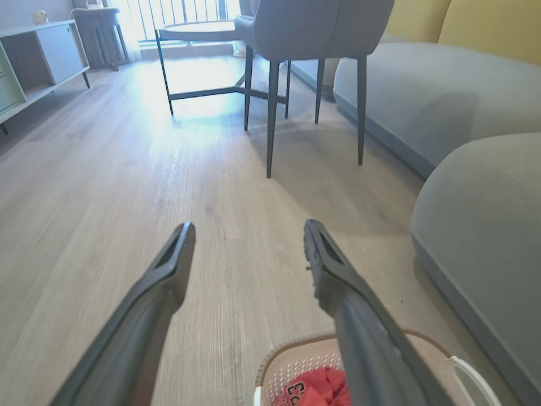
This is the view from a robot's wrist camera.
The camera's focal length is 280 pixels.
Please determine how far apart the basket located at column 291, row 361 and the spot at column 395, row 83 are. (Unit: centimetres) Around 107.4 cm
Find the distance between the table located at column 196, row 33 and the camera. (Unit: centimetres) Around 125.3 cm
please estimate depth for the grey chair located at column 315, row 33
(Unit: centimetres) Around 81.1 cm
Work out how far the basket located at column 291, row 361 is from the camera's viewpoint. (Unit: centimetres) Around 43.3 cm
